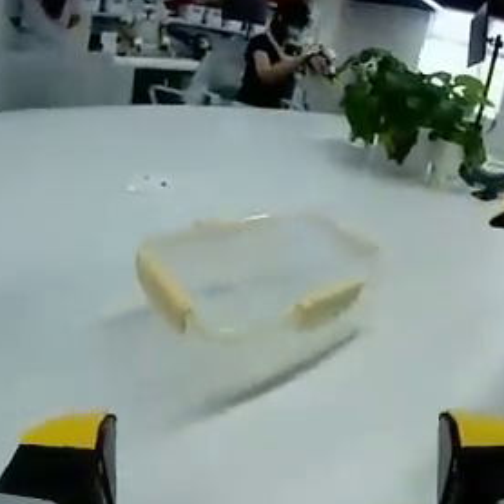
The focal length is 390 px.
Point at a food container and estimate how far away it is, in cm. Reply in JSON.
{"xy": [260, 294], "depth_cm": 34.3}
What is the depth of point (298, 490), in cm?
18.1
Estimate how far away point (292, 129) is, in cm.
105.9
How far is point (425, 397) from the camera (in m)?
0.26
